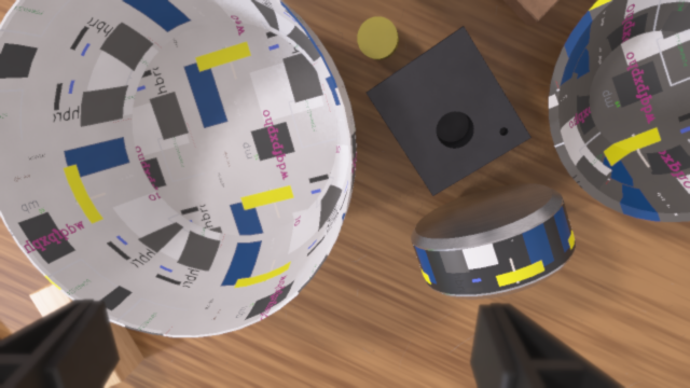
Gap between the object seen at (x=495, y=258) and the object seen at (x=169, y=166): 4.3 cm
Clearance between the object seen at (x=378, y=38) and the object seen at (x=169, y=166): 2.1 cm
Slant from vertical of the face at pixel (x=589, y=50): 39°
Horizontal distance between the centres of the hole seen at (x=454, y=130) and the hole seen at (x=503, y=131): 2.4 cm
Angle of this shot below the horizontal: 74°
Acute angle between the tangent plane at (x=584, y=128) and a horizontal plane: 49°
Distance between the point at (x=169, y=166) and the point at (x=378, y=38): 16.8 cm
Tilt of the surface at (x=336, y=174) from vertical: 23°
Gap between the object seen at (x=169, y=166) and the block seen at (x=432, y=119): 0.9 cm
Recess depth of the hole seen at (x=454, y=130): 2.6 cm
